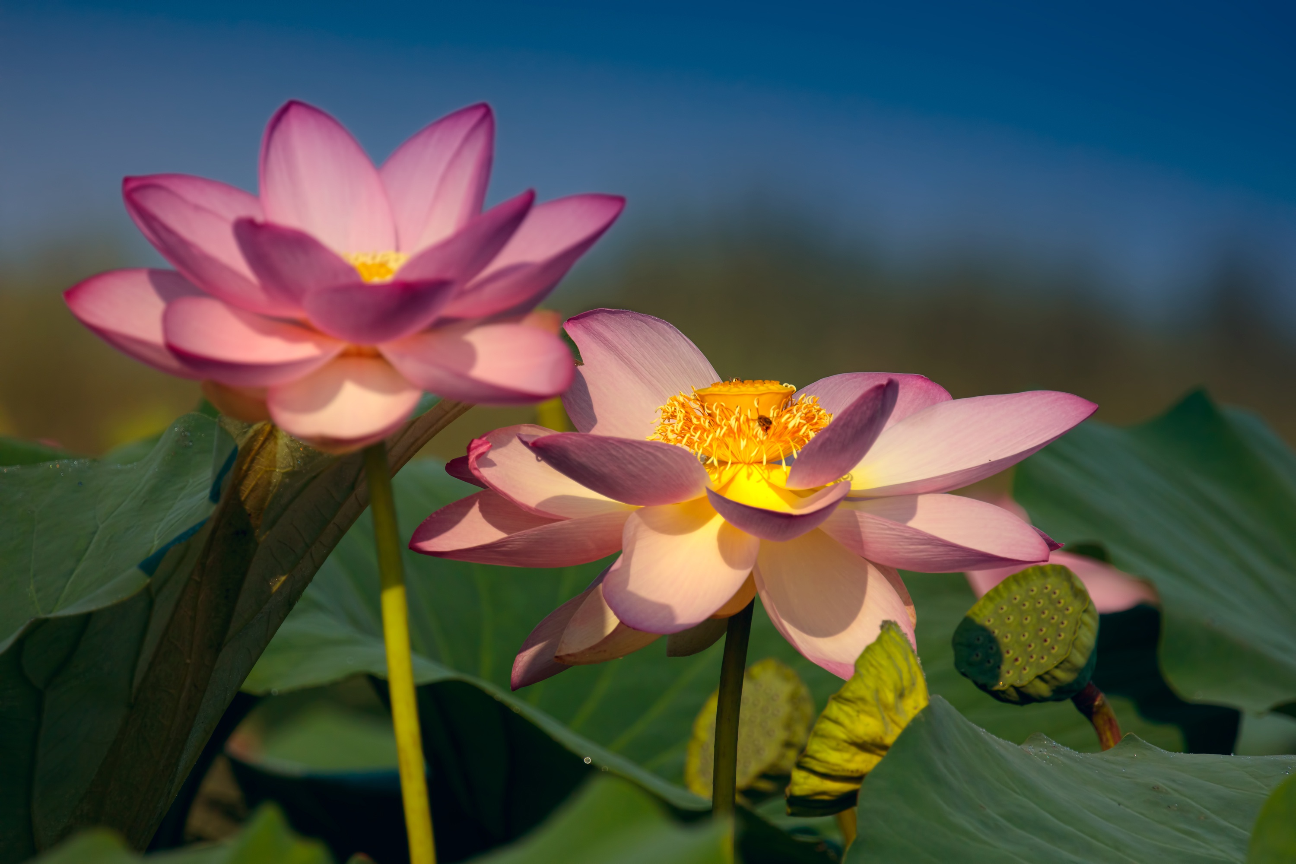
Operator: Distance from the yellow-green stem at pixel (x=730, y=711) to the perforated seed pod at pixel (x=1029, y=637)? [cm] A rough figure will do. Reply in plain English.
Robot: Somewhere around 13 centimetres.
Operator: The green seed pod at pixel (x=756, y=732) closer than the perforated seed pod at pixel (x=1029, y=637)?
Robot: no
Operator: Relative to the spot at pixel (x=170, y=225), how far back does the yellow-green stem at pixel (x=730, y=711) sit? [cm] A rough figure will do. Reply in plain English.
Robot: Something like 7 centimetres.
